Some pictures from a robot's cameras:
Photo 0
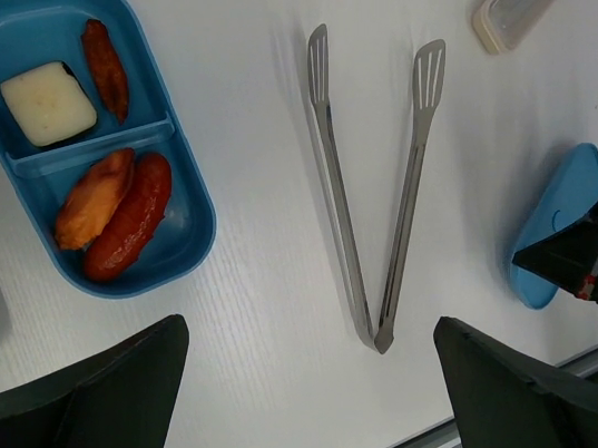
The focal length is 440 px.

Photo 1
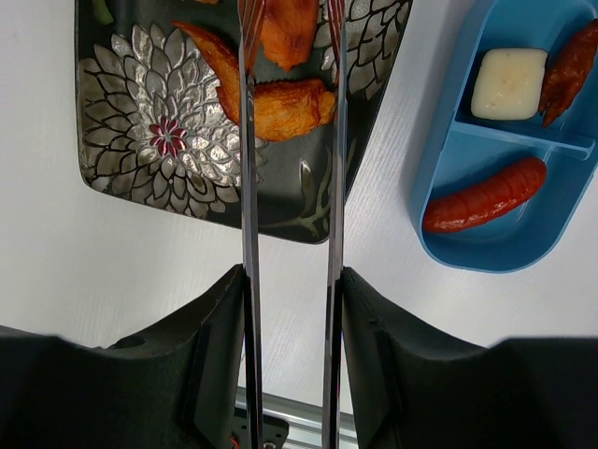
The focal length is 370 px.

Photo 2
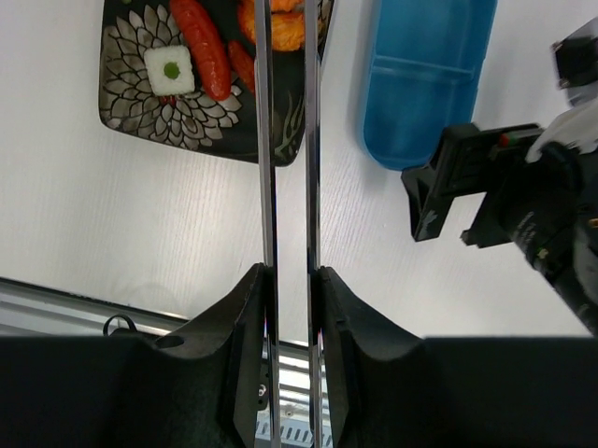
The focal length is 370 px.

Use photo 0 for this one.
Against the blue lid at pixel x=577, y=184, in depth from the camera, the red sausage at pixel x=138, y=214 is closer.
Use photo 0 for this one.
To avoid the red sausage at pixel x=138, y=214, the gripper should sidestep right.
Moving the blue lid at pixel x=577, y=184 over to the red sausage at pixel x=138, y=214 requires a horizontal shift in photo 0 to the left.
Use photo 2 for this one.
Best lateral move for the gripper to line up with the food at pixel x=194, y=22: left.
